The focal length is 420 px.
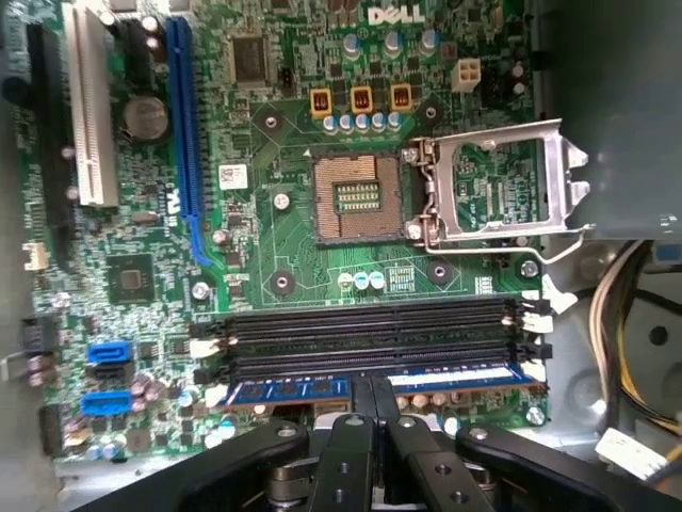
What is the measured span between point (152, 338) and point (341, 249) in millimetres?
101

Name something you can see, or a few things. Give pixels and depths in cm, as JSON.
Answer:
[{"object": "open processor socket", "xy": [357, 196], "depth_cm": 19.9}]

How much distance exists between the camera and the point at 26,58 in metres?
0.19

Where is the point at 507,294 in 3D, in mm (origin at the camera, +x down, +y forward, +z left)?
(16, 200, -79)

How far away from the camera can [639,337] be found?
0.705 feet

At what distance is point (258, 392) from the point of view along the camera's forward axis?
187mm

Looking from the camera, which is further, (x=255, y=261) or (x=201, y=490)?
(x=255, y=261)

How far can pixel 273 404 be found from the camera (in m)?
0.18

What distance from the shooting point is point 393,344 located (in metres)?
0.20

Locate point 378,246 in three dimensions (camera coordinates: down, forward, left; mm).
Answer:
(-7, 201, -18)

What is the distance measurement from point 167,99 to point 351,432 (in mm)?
168

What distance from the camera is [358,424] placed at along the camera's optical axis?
0.376ft

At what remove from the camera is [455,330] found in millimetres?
199

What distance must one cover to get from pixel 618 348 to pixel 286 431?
0.18 metres

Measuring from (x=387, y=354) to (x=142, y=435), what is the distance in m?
0.12

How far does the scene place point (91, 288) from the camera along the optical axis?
0.20m

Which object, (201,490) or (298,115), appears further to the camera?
(298,115)

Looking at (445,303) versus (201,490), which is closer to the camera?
(201,490)
